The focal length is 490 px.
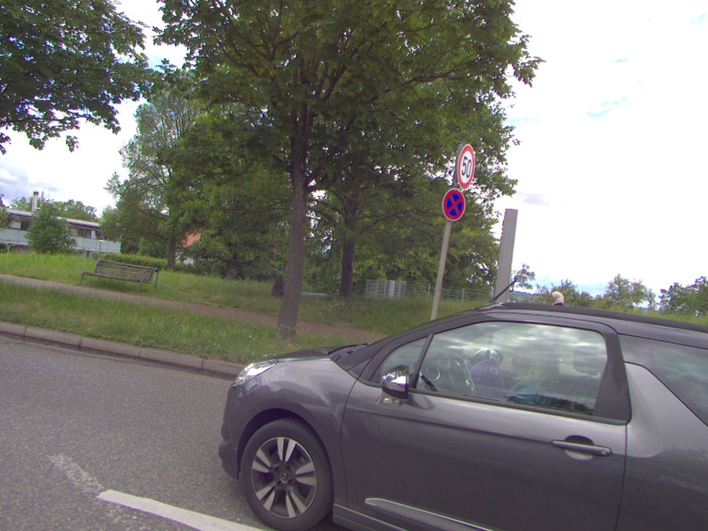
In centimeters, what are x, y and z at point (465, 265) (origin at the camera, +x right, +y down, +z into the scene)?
(1146, 5, 5010)

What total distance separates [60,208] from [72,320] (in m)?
47.7

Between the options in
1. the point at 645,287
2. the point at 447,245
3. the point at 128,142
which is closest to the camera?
the point at 447,245

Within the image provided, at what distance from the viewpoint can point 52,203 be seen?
48824mm

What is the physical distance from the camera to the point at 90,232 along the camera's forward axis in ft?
249

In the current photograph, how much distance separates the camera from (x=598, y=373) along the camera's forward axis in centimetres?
248

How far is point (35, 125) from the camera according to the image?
1166 cm

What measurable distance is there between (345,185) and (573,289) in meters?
48.8

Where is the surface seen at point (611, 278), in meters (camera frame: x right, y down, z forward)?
(28.63, 1.39, 54.09)

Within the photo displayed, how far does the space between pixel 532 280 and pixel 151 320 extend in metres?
40.3

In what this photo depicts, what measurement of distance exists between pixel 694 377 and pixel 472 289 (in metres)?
44.5

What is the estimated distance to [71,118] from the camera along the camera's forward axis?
12.9m

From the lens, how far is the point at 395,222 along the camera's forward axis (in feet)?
62.1

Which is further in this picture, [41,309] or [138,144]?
[138,144]

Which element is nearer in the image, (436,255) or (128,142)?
(436,255)

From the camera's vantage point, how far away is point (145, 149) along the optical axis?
1703 inches

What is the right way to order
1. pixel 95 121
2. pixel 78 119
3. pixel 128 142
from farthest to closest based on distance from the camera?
pixel 128 142
pixel 95 121
pixel 78 119

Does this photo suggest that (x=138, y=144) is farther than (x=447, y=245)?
Yes

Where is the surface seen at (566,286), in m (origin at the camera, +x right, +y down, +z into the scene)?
(21.90, 2.11, 50.19)

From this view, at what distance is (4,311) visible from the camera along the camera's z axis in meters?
8.09

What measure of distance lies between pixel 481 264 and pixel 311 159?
43.8 metres

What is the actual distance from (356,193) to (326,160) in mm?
730

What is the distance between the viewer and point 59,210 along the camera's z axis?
48.7 meters
